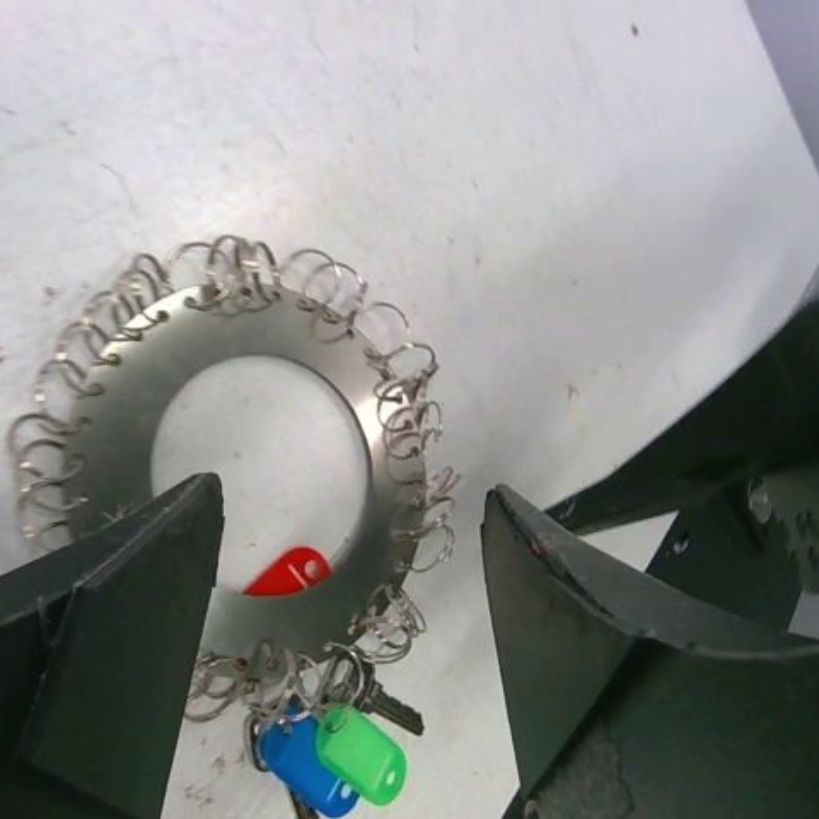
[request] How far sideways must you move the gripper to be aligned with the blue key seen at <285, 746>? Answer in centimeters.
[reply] 2.4 cm to the left to line up with the blue key seen at <285, 746>.
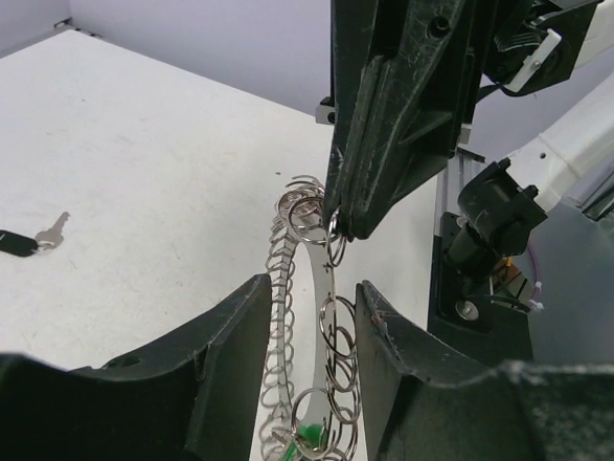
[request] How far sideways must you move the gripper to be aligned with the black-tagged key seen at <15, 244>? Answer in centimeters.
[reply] 30.8 cm to the left to line up with the black-tagged key seen at <15, 244>.
